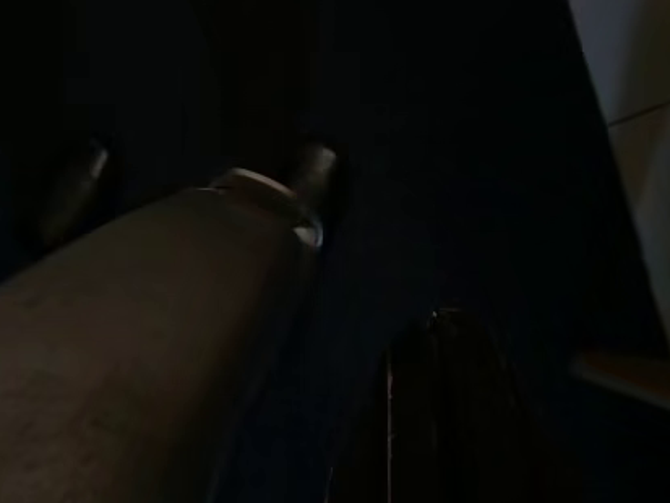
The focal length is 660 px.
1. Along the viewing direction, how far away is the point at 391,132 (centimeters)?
The point at 391,132 sits about 61.8 cm away.
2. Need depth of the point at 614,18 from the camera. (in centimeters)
Looks like 60.3 cm.
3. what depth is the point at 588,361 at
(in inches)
About 25.3 in from the camera.
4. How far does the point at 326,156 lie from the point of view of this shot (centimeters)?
63.0 cm from the camera.
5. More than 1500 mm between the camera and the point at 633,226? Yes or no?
no
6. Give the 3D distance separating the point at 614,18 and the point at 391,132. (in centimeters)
Estimated: 24.1 cm.
